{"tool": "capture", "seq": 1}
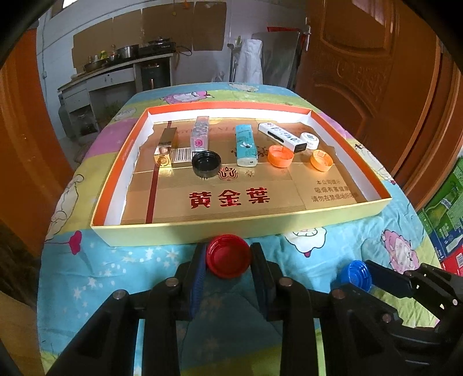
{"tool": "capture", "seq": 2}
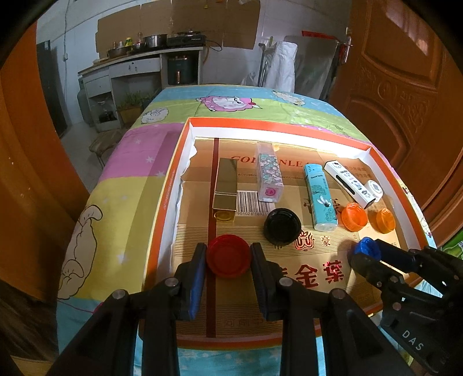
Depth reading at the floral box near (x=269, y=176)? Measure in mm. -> 151
